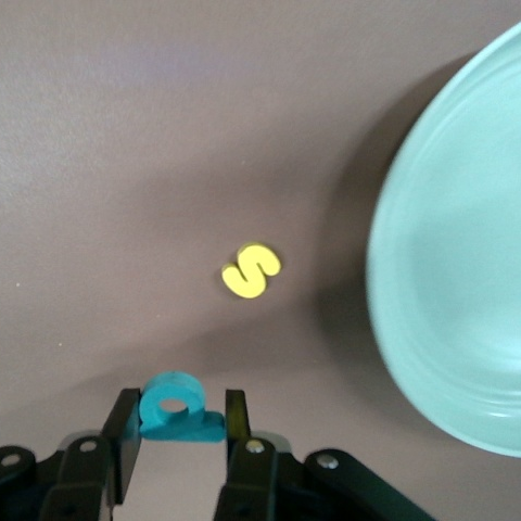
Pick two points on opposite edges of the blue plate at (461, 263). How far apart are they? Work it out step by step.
Actual size ≈ 15.8 cm
Edge pixels: (461, 70), (461, 439)
Size in the image = 439 − 70 = 369 px
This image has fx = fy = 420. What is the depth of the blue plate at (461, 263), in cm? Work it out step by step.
Depth = focal length × actual size ÷ size in the image = 420 × 15.8 ÷ 369 = 18.0 cm
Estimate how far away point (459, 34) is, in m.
0.173
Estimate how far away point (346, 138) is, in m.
0.181
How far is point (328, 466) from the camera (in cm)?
10.6
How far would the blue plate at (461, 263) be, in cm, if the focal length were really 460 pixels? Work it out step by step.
Depth = focal length × actual size ÷ size in the image = 460 × 15.8 ÷ 369 = 19.7 cm
